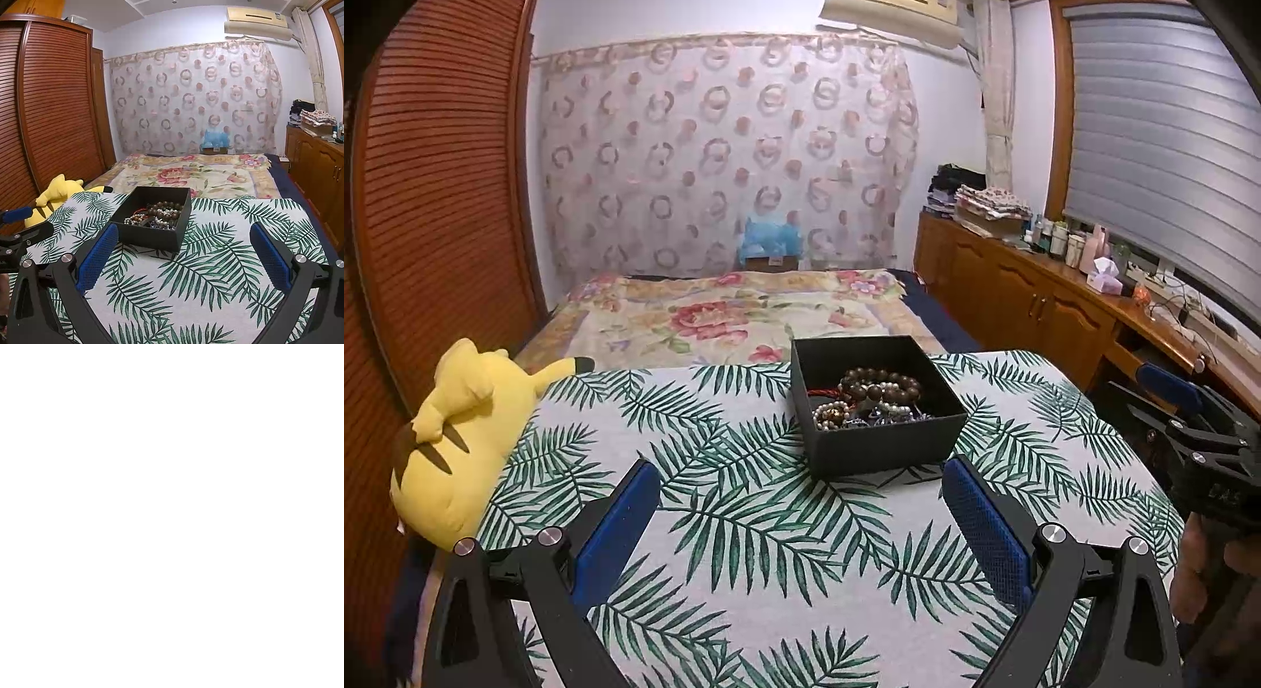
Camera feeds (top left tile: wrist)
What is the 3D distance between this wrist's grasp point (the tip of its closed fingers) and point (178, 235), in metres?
0.136

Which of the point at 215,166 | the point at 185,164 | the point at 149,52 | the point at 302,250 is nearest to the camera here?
the point at 302,250

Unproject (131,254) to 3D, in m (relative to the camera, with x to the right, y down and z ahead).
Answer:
(-0.076, 0.149, 0.262)

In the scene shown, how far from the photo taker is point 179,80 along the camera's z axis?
73.48 inches

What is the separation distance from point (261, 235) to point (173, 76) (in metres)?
2.188

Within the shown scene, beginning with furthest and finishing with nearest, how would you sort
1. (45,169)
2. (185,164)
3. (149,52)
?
(149,52)
(185,164)
(45,169)

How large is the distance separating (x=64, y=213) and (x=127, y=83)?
2.147 meters

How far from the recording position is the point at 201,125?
6.729 feet

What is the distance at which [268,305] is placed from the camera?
0.134 meters

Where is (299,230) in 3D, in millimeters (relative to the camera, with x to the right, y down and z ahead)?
(249, 114, 233)

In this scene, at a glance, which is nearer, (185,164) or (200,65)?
(185,164)

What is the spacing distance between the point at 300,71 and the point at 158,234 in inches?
97.72

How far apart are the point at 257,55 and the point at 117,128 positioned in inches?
88.00

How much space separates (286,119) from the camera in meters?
1.685

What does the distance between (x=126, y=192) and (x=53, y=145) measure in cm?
62.4

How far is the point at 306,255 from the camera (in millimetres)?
180

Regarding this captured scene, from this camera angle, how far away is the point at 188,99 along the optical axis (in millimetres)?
1947

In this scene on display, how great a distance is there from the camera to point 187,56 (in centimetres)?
170.6

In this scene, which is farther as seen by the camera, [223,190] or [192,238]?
[223,190]

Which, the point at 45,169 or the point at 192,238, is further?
the point at 45,169

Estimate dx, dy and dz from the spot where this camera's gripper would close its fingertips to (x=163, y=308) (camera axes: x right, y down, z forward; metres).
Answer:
(-0.026, 0.144, 0.038)

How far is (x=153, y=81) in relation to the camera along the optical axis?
76.22 inches

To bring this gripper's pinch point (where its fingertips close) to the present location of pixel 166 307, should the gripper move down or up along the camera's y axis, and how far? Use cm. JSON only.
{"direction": "down", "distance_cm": 14.2}

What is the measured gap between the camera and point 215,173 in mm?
1168

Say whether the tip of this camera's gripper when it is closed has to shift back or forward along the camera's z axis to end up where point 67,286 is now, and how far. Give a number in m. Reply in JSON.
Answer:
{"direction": "back", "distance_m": 0.082}

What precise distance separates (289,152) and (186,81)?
1.615 meters

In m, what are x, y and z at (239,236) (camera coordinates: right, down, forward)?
(0.124, 0.119, 0.265)
